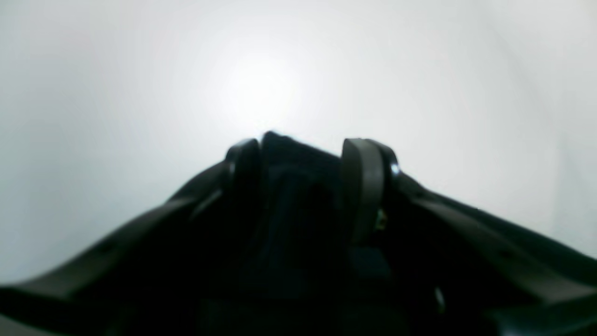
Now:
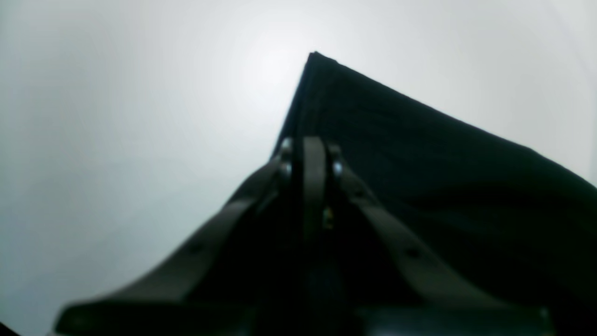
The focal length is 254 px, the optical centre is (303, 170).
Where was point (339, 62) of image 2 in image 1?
[294, 141]
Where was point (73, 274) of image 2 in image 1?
out of view
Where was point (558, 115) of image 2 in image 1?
[523, 181]
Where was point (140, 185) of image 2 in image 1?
hidden
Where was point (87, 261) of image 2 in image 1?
out of view
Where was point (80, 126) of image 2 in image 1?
out of view
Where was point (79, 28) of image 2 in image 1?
out of view
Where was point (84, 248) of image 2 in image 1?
out of view
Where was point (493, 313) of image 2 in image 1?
on the gripper
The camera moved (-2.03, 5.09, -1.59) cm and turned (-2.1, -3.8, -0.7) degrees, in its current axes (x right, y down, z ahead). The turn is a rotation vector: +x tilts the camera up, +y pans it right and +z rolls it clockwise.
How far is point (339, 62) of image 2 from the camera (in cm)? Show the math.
Match in image 1: (294, 141)
Lens distortion: small
Without the rotation = (294, 141) rotated by (2.1, 3.8, 0.7) degrees = (311, 132)
Shift in y = 132 - 62 = 70 px
Pixels from centre = 132 - 170 = -38 px
Depth = (focal length * move down - pixels from centre * move ahead) / shift = (254 * 5.09 - (-38) * (-1.59)) / 70 = (1292.86 - 60.42) / 70 = 1232.44 / 70 = 17.6 cm
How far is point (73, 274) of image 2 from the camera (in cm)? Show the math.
Match in image 1: out of view, so can't triangulate
Depth: about 13.4 cm
